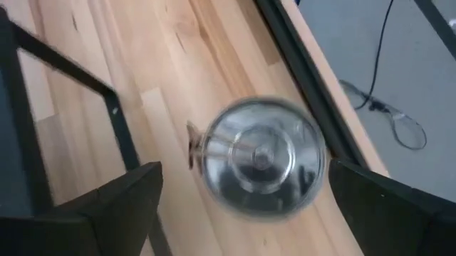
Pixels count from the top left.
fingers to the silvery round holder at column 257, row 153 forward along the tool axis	0.041 m
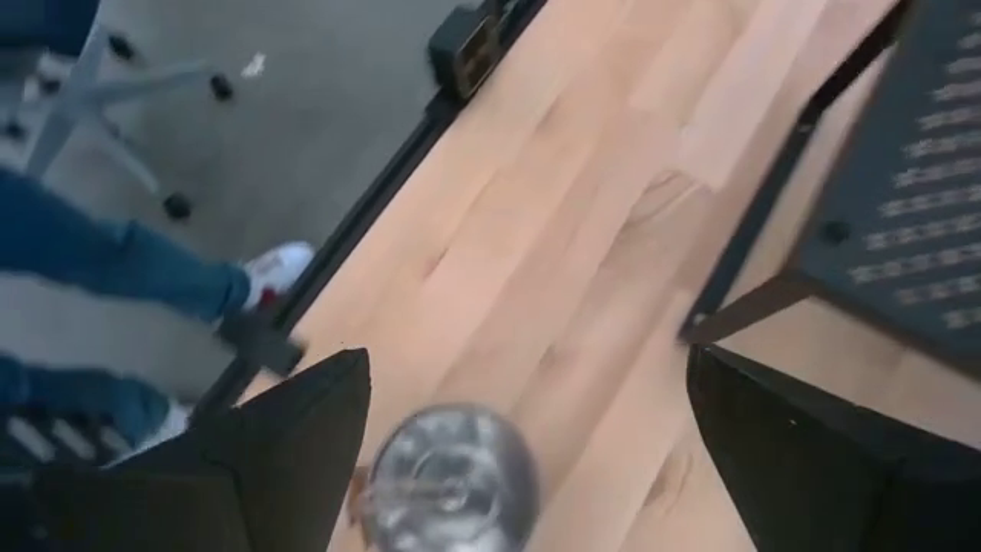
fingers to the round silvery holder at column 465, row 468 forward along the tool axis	0.061 m
